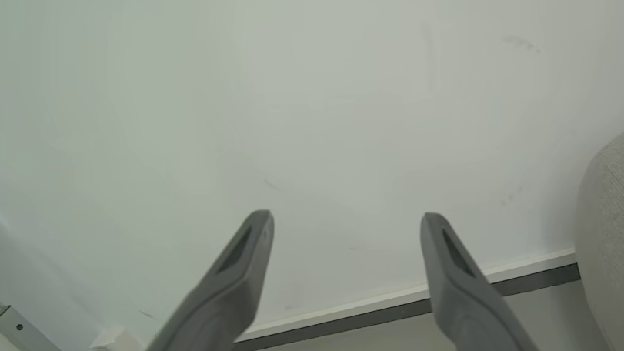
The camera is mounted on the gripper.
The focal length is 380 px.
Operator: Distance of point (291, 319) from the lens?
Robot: About 81.1 centimeters
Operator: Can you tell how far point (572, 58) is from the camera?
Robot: About 46.3 centimeters
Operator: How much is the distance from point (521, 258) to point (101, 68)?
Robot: About 75.7 centimeters
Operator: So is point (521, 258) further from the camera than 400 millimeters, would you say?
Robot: Yes
